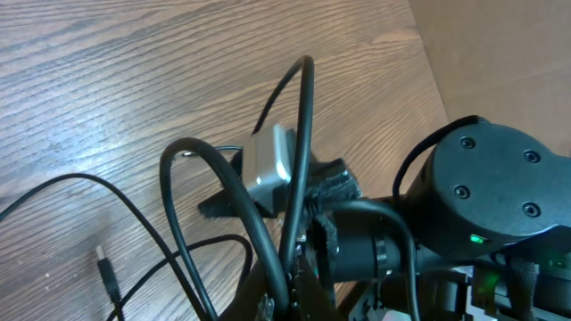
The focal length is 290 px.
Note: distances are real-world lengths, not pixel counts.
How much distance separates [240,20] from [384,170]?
392 millimetres

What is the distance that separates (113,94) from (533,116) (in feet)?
2.94

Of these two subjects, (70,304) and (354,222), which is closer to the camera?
(354,222)

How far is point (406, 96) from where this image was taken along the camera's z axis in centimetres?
69.2

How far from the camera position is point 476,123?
145 millimetres

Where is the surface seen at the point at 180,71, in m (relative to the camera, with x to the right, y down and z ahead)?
(-0.126, -0.107, 0.344)

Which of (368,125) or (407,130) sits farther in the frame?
(407,130)

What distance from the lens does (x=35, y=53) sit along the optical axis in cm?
25.9

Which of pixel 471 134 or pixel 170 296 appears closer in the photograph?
pixel 471 134

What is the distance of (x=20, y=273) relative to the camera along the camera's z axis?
236 mm

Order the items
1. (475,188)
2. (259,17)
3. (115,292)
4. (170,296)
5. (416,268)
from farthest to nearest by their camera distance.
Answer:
(259,17) > (170,296) > (115,292) > (416,268) > (475,188)

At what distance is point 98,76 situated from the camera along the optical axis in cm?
28.8

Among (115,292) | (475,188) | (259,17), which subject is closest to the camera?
(475,188)

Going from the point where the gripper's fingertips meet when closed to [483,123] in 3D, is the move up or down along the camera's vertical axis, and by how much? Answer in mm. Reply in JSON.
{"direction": "up", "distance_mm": 52}

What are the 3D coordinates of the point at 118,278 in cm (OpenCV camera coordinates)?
(-16.3, 11.4, 27.8)

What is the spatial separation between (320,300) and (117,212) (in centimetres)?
28.4

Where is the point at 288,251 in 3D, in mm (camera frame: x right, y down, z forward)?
(1, 26, 83)

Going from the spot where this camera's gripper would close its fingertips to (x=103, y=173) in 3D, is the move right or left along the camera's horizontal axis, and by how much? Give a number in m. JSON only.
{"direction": "left", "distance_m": 0.178}

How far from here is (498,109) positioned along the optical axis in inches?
29.64

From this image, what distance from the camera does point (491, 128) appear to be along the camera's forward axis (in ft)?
0.46

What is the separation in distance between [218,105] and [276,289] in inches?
12.92

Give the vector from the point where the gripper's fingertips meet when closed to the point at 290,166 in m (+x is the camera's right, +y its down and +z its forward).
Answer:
(0.003, -0.031, 0.053)

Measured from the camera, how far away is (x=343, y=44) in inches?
21.86

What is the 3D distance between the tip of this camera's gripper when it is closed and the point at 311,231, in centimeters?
9.1

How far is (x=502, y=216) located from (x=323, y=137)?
0.37 metres

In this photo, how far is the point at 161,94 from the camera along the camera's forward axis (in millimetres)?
326

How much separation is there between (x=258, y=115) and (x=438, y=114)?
60.5 cm
